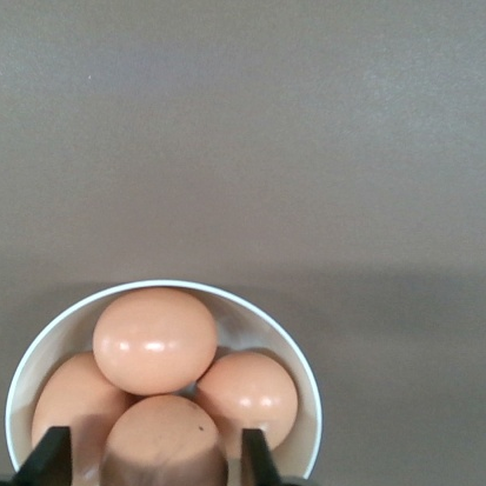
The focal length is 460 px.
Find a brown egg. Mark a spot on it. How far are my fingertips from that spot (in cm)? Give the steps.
Where the fingertips would meet: pixel (158, 450), depth ≈ 16.4 cm
Brown egg: pixel (164, 471), depth ≈ 13.7 cm
Forward = object depth - fingertip depth = 13.7 - 16.4 = -2.7 cm
Right of the fingertips ≈ 0.3 cm
Down from the fingertips ≈ -0.3 cm
Total distance = sqrt(forward^2 + right^2 + down^2) = sqrt((-2.7)^2 + 0.3^2 + (-0.3)^2) = 2.7 cm
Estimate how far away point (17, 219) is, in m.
0.194
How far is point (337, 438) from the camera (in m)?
0.223
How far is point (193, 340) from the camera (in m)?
0.164
